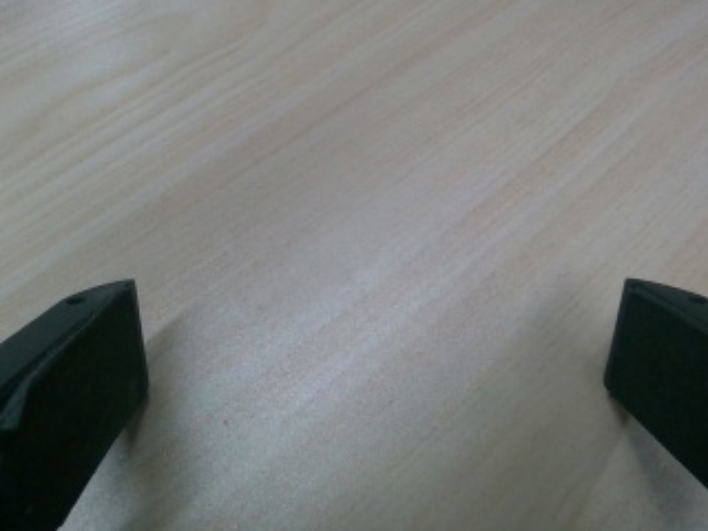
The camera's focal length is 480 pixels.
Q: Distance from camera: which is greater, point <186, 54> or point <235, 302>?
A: point <186, 54>
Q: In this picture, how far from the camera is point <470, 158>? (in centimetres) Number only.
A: 12.8
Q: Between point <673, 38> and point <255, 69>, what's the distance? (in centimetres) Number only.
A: 12.8
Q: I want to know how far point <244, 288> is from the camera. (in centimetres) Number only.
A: 10.9
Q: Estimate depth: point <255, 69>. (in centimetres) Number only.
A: 13.9
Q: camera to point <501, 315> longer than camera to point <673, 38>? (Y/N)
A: N.
